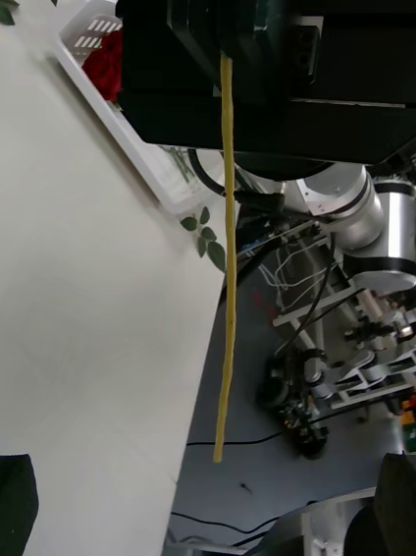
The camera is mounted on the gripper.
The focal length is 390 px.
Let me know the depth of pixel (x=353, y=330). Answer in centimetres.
It's roughly 238 centimetres from the lens.
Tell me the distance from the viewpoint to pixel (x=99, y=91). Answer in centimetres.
Roughly 65 centimetres.
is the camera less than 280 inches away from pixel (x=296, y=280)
Yes
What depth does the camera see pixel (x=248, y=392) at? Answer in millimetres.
2284 millimetres.
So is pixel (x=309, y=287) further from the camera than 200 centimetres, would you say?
Yes
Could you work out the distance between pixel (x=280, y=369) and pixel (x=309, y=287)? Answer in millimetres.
roughly 1466 millimetres
